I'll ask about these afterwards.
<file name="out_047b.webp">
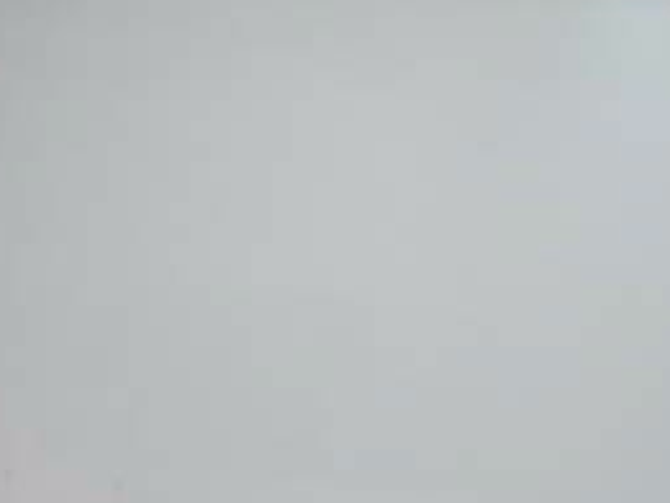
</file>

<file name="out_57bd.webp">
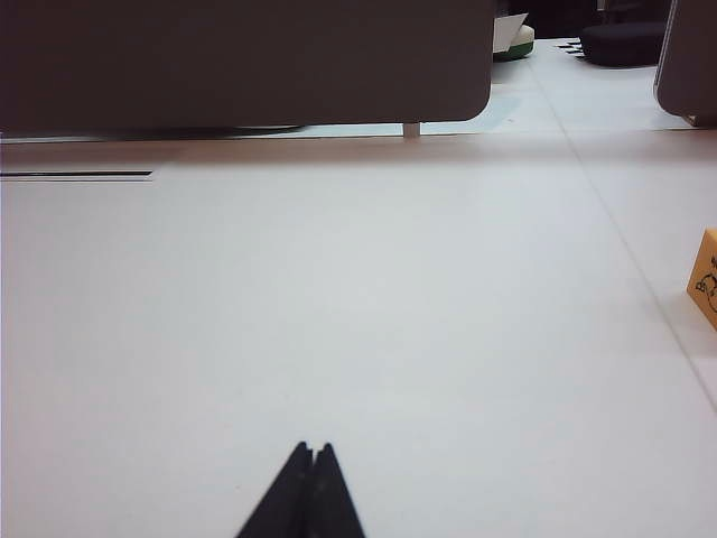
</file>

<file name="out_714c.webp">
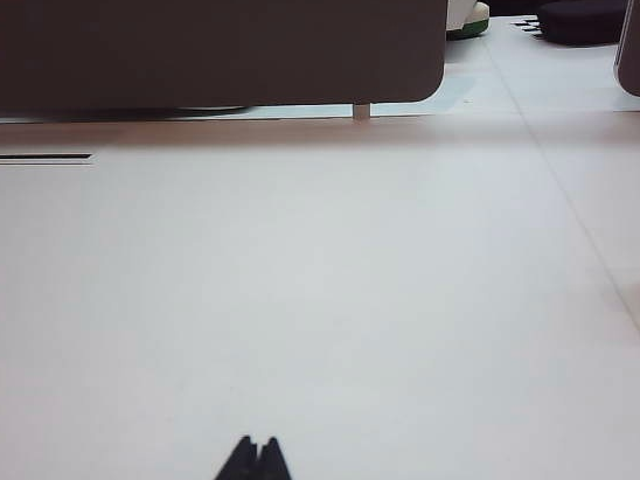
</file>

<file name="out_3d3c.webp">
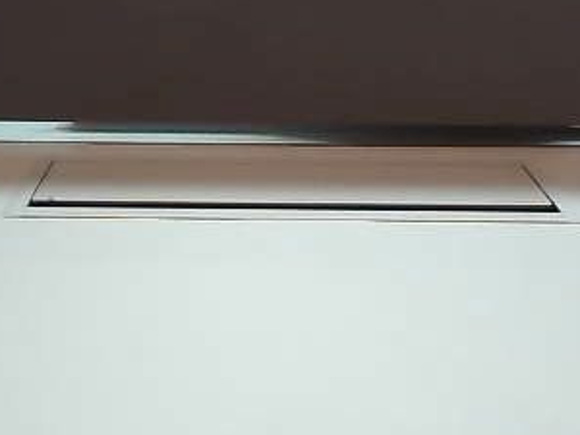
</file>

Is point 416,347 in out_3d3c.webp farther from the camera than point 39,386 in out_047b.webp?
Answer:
yes
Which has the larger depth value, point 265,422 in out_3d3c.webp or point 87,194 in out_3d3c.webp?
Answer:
point 87,194 in out_3d3c.webp
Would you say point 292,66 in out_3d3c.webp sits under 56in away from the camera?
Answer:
yes
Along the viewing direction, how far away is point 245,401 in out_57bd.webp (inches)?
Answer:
approximately 12.1in
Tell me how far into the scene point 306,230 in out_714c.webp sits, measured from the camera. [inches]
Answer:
approximately 18.2in
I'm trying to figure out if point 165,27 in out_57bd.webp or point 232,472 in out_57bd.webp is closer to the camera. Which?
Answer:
point 232,472 in out_57bd.webp
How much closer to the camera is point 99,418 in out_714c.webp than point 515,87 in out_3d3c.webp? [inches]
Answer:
17.1in
